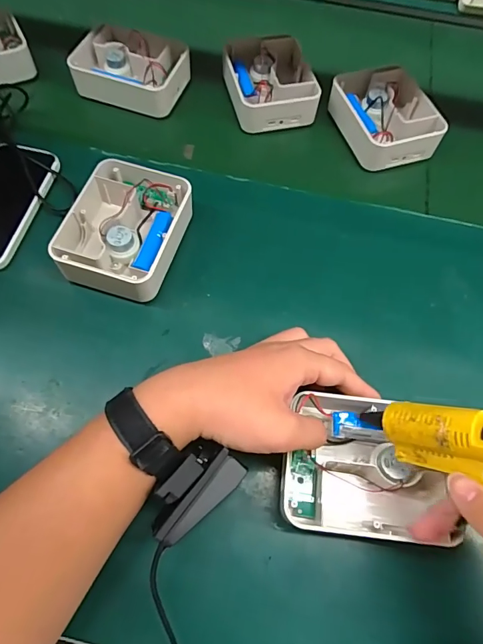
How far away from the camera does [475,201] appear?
27.54 inches

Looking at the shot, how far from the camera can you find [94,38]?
0.52 m

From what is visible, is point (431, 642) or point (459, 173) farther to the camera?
point (459, 173)

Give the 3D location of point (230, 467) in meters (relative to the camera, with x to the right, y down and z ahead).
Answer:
(-0.007, 0.097, 0.279)

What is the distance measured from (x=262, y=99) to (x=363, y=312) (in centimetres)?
29.8

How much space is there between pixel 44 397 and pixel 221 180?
294 millimetres

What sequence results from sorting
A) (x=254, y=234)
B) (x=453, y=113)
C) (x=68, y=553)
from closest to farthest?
(x=68, y=553) < (x=254, y=234) < (x=453, y=113)

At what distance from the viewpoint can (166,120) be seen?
1.755 feet

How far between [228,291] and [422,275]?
0.656 ft

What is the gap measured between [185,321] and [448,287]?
26.9 cm

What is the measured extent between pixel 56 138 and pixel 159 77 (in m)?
0.15

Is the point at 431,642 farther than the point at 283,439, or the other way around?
the point at 431,642

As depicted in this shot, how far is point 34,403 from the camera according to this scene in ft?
1.17

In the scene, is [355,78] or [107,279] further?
[355,78]

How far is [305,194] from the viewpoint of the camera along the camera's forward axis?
46.1 centimetres

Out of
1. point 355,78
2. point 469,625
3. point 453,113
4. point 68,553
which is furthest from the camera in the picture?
point 453,113

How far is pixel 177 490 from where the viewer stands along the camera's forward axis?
0.876ft

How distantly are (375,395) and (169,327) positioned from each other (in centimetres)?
19.4

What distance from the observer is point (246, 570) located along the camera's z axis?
0.31m

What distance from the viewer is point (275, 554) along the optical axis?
0.32 meters

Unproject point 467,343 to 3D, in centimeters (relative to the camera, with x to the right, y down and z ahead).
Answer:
(21.6, 2.1, 39.9)

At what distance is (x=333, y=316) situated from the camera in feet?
1.32

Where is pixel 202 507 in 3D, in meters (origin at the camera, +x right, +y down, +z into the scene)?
(-0.025, 0.121, 0.272)
